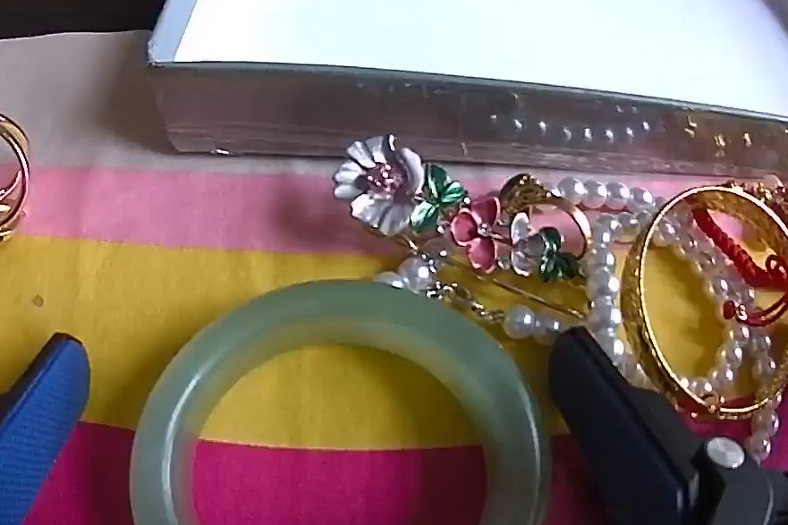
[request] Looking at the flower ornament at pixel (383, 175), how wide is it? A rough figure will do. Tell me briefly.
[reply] Best guess: 17 millimeters.
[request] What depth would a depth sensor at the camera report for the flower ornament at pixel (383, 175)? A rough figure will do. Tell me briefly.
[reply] About 121 millimeters from the camera.
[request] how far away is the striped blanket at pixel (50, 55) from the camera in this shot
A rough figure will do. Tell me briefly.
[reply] Depth: 177 millimeters.
